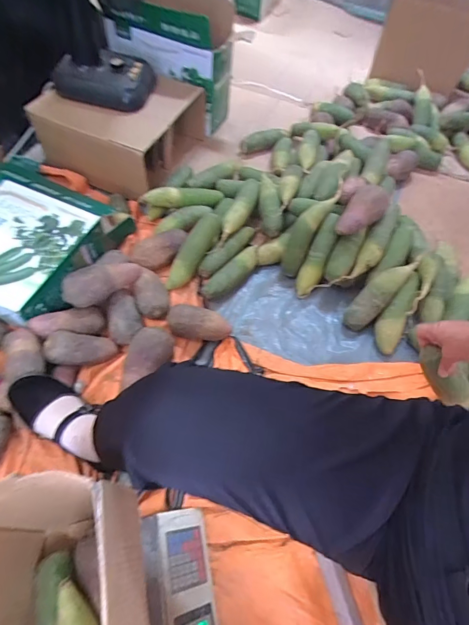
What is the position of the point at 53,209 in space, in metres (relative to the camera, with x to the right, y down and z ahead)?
(-0.406, -0.232, 0.803)

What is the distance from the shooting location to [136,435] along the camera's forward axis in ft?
1.017

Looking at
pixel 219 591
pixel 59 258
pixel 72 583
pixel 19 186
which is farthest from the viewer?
pixel 19 186

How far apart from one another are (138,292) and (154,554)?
49.9 centimetres

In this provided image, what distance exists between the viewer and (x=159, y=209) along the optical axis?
0.985m

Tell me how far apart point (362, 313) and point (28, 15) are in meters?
1.107

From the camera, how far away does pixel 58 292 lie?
769 millimetres

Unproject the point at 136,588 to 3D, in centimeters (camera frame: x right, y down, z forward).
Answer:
(-8.9, 24.9, 32.3)

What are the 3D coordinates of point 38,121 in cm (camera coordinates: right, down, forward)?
(-51.8, -50.5, 94.8)

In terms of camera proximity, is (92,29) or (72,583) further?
(92,29)

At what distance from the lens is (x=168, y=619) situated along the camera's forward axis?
0.487m

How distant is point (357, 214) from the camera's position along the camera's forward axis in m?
0.822

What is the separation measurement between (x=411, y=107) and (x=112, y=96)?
1081mm

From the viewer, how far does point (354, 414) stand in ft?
1.216

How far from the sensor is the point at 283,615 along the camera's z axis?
1.794 feet

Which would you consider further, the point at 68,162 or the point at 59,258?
the point at 68,162

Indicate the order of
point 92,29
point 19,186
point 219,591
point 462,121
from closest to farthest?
1. point 219,591
2. point 19,186
3. point 92,29
4. point 462,121

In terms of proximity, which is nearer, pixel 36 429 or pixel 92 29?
pixel 36 429

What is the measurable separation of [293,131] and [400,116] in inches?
16.35

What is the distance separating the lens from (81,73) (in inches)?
37.10

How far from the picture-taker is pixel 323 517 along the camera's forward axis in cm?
33.6

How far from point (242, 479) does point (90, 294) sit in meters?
0.568

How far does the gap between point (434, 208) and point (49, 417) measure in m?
1.188
